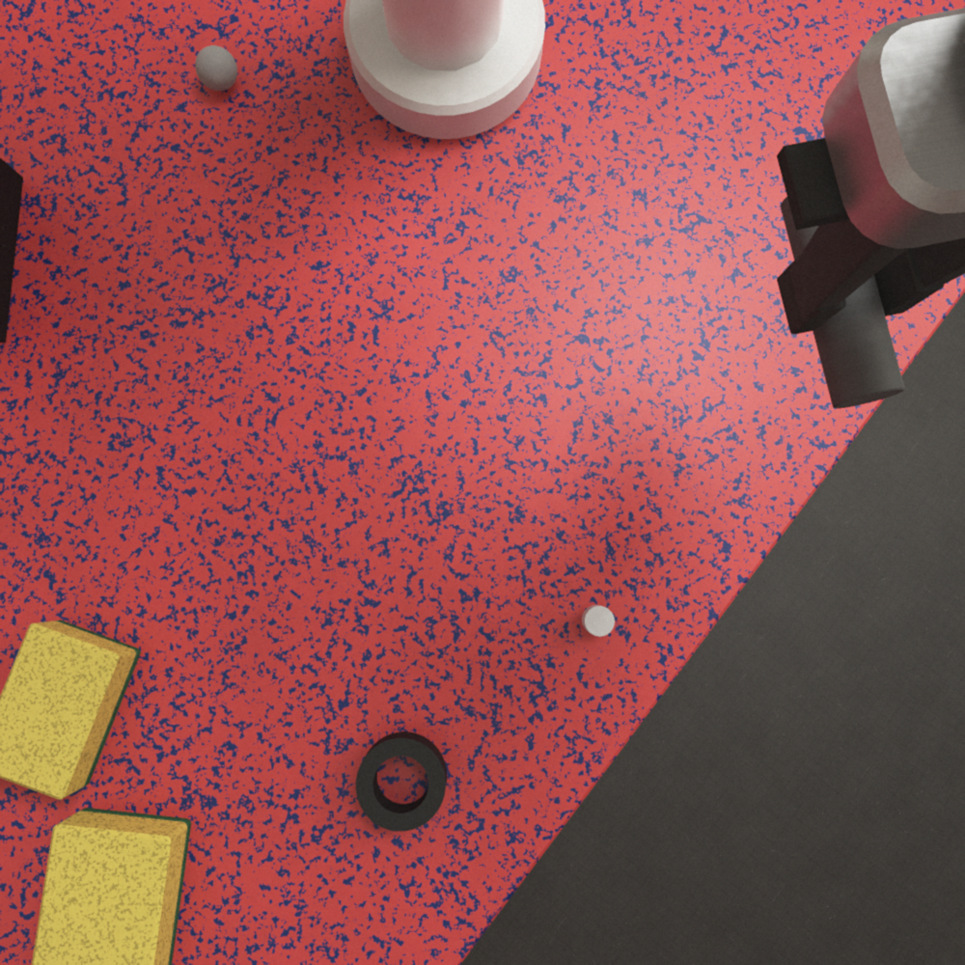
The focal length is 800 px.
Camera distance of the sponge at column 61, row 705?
45.0 cm
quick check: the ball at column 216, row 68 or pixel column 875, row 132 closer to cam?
pixel column 875, row 132
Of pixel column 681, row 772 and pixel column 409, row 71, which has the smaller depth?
pixel column 409, row 71
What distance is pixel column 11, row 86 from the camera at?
52.4 cm
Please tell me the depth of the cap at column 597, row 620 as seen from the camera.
47.5 cm
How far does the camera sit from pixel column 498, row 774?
47.9 cm
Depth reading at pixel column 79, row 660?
45.3 cm
